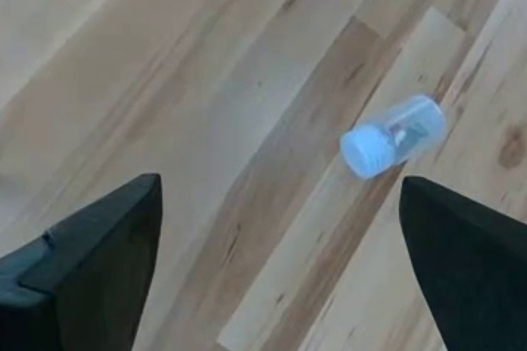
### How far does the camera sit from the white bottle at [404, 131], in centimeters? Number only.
30.2

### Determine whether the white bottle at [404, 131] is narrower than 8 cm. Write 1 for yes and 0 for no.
1

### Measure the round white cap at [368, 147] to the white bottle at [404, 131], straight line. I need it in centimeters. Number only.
2.7

